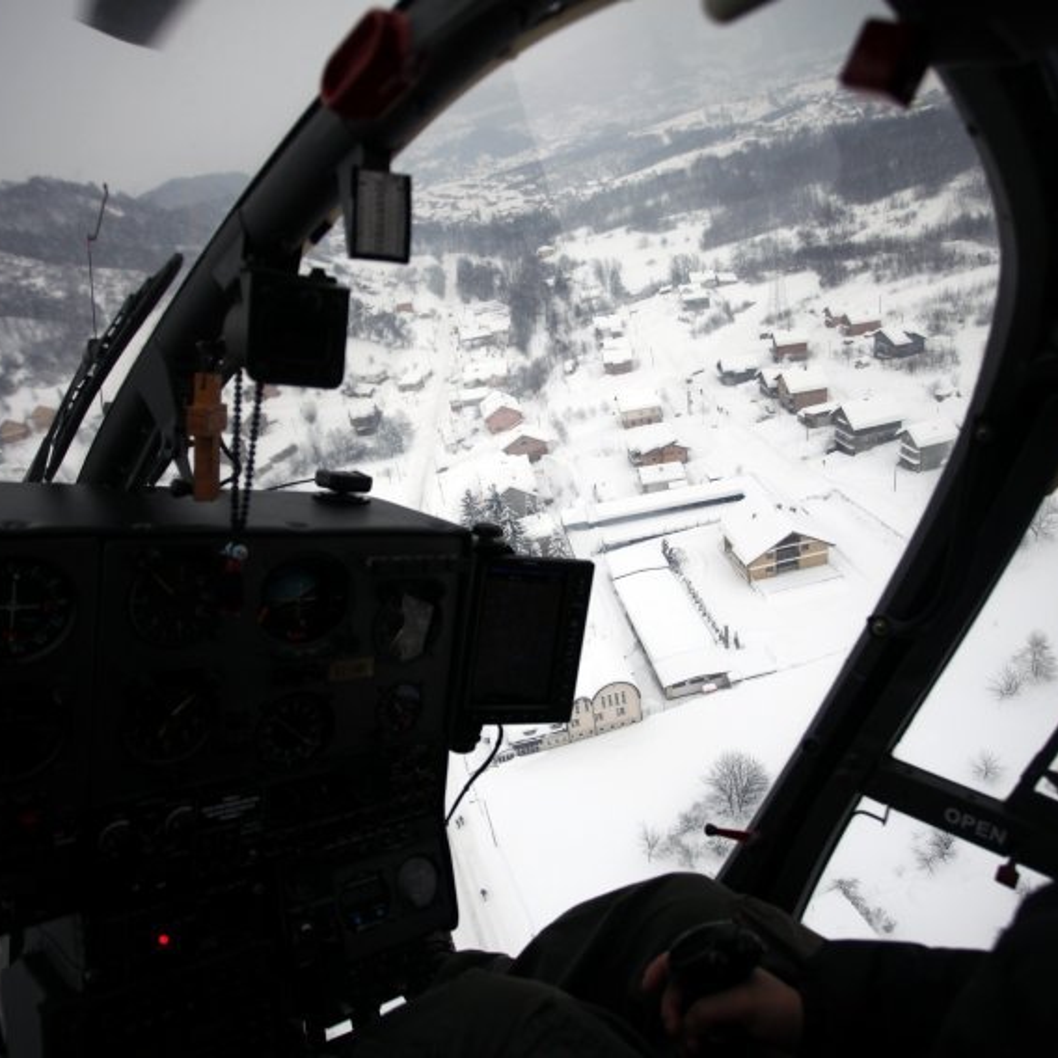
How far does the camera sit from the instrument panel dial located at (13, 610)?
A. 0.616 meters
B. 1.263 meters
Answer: A
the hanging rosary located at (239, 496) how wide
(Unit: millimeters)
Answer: 17 millimeters
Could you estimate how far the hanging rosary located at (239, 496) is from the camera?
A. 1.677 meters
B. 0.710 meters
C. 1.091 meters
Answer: B
